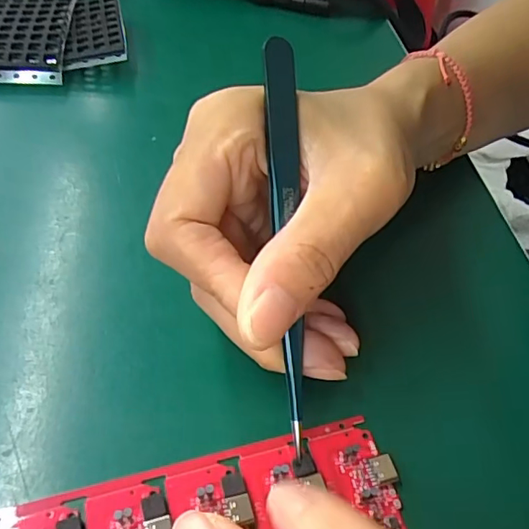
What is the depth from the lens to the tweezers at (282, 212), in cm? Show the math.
Opposite edges: (284, 39), (295, 448)
Physical span across the line of sight ≈ 12.6 cm
Span in pixels = √((295 − 284)² + (448 − 39)²) = 409 px
Focal length ≈ 520 px
Distance from the camera = focal length × physical span / span in pixels = 520 × 12.6 / 409 = 16.0 cm
